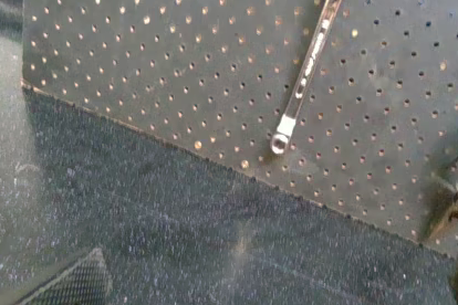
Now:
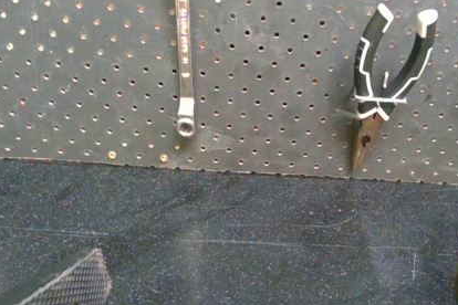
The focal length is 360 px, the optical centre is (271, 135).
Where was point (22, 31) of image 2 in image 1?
[163, 10]
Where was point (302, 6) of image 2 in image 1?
[436, 63]
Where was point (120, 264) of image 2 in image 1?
[185, 259]
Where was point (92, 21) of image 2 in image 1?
[228, 18]
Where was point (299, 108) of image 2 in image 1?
[394, 160]
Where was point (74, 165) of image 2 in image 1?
[161, 143]
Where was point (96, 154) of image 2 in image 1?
[184, 139]
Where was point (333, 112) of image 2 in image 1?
[428, 175]
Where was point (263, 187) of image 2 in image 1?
[332, 225]
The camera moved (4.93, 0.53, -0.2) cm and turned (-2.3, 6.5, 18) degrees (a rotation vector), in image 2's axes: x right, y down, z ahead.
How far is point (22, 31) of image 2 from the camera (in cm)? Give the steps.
Same point in image 1: (163, 10)
Lens distortion: small
Corrected for the turn = (163, 10) rotated by (2.3, -6.5, -18) degrees = (77, 36)
Parallax in x = 77 - 22 = 55 px
Pixels from centre = 77 - 271 = -194 px
Depth = (focal length * move right - pixels from centre * move ahead) / parallax = (360 * 4.93 - (-194) * (-0.2)) / 55 = (1774.8 - 38.8) / 55 = 1736 / 55 = 31.6 cm
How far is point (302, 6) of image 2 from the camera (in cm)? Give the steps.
Same point in image 1: (436, 63)
Lens distortion: small
Corrected for the turn = (436, 63) rotated by (2.3, -6.5, -18) degrees = (360, 11)
Parallax in x = 360 - 302 = 58 px
Pixels from centre = 360 - 271 = 89 px
Depth = (focal length * move right - pixels from centre * move ahead) / parallax = (360 * 4.93 - 89 * (-0.2)) / 58 = (1774.8 - (-17.8)) / 58 = 1792.6 / 58 = 30.9 cm
